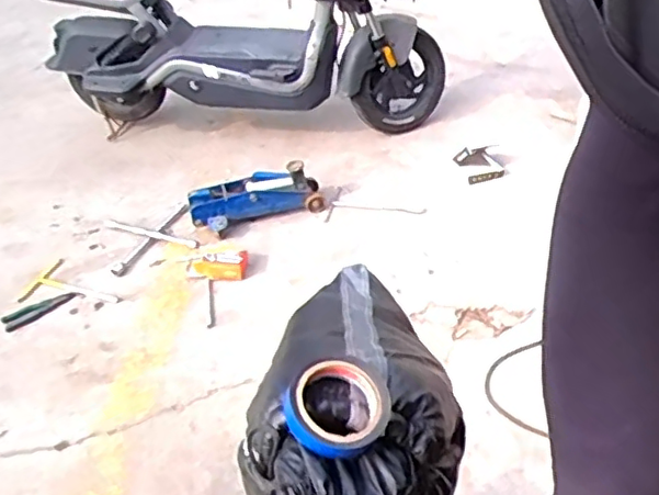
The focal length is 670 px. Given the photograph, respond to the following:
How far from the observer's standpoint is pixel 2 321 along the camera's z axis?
1.62 metres

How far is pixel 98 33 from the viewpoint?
1951 millimetres

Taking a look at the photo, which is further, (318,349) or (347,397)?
(318,349)

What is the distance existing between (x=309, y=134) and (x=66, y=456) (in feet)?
4.25

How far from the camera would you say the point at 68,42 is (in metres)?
1.95

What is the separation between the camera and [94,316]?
1.67m

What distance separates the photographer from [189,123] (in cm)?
221.2

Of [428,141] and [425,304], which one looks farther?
[428,141]

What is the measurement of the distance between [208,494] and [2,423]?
1.572 ft

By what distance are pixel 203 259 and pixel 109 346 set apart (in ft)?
1.03

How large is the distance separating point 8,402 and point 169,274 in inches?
19.05

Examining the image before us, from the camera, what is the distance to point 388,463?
0.37 metres

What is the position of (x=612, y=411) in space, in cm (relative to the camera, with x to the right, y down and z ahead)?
(13.7, 7.9, 32.2)

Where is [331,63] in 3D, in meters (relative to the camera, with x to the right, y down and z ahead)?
(0.007, -0.591, 2.144)

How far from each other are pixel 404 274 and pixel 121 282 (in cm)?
74.0

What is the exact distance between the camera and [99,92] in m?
2.04

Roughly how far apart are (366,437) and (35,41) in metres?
2.60

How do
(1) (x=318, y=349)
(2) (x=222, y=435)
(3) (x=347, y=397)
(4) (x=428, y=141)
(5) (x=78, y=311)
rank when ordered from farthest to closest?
1. (4) (x=428, y=141)
2. (5) (x=78, y=311)
3. (2) (x=222, y=435)
4. (1) (x=318, y=349)
5. (3) (x=347, y=397)

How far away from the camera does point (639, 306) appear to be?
313 millimetres

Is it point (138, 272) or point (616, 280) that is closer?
point (616, 280)

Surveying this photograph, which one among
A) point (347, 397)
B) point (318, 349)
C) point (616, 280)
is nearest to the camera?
point (616, 280)

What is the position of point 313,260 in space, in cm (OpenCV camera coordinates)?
(-4.5, 3.6, 185.5)

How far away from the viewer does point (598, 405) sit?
12.79 inches
